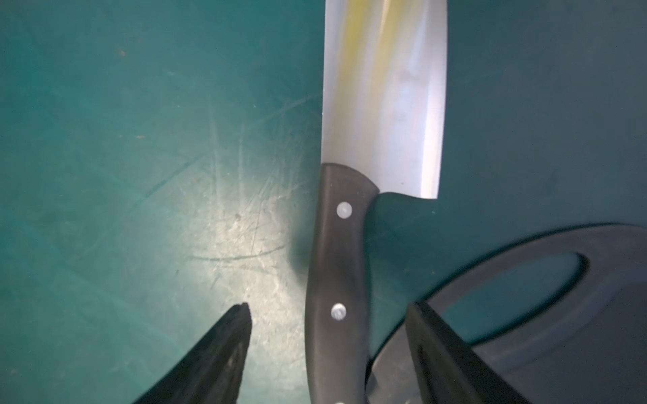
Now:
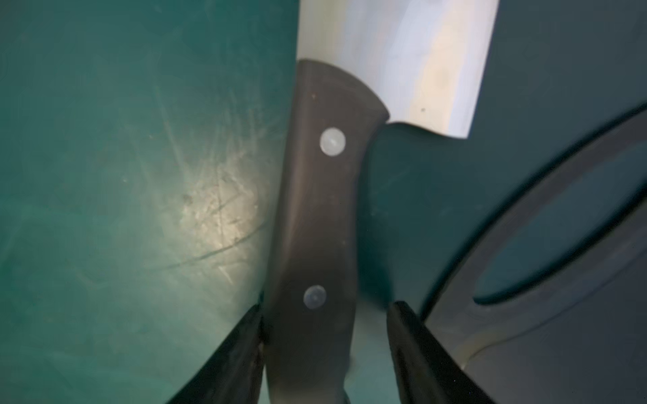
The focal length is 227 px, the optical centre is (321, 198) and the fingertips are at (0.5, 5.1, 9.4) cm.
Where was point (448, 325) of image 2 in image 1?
[399, 360]
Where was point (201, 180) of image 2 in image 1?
[250, 207]
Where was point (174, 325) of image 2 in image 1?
[202, 302]
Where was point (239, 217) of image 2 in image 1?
[266, 237]
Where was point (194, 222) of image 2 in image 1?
[238, 233]
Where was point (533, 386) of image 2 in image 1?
out of view
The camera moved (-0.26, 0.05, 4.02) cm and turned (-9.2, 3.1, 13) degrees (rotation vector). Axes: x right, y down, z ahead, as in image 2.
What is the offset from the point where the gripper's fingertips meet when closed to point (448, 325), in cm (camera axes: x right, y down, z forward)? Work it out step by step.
Same point in image 1: (399, 360)
Lens distortion: small
Corrected for the turn = (399, 360) rotated by (9.2, -3.1, -13) degrees = (406, 291)
Disparity in x = 406 − 448 = -42 px
Pixels from centre = 406 − 321 = 85 px
Depth = (focal length × move right − pixels from centre × move ahead) / disparity = (227 × (-0.26) − 85 × 4.02) / (-42) = (-59.02 − 341.7) / (-42) = -400.72 / (-42) = 9.5 cm
Right of the camera ≈ 5.4 cm
Down from the camera ≈ 5.0 cm
From the fingertips = (right, down, depth) − fingertips = (5.4, 5.0, 9.5) − (0.5, 5.1, 9.4) = (4.9, -0.1, 0.1) cm
Between the fingers? maybe
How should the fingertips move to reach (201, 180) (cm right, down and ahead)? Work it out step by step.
Same point in image 1: (250, 207)
Lens distortion: small
Corrected for the turn = (250, 207) rotated by (9.2, -3.1, -13) degrees = (236, 188)
Disparity in x = 236 − 201 = 35 px
Pixels from centre = 236 − 321 = -85 px
Depth = (focal length × move right − pixels from centre × move ahead) / disparity = (227 × (-0.26) − (-85) × 4.02) / 35 = (-59.02 − (-341.7)) / 35 = 282.68 / 35 = 8.1 cm
Right of the camera = (x − centre x) × depth / focal length = (201 − 321) × 8.1 / 227 = -4.3 cm
Down from the camera = (y − centre y) × depth / focal length = (180 − 198) × 8.1 / 227 = -0.6 cm
From the fingertips = (right, down, depth) − fingertips = (-4.3, -0.6, 8.1) − (0.5, 5.1, 9.4) = (-4.8, -5.7, -1.3) cm
Between the fingers? no
